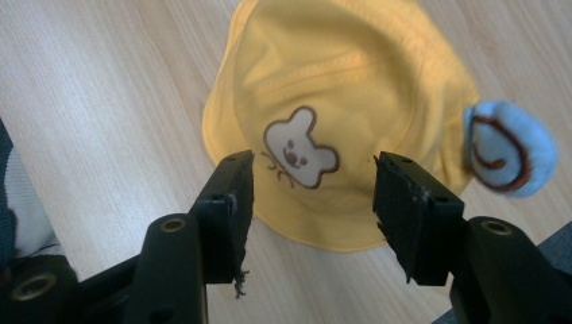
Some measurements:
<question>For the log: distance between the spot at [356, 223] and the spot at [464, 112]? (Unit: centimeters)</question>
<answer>Roughly 11.4 centimeters.</answer>
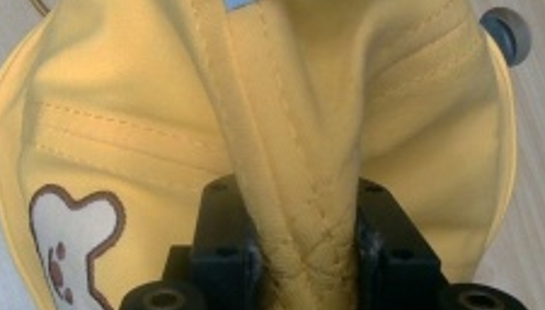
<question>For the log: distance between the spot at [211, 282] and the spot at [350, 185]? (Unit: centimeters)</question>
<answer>Roughly 3.1 centimeters.</answer>
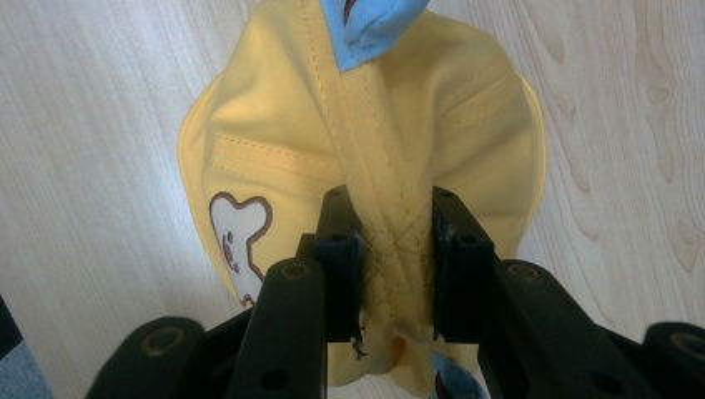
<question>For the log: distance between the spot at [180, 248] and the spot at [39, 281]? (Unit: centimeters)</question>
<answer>Roughly 8.0 centimeters.</answer>
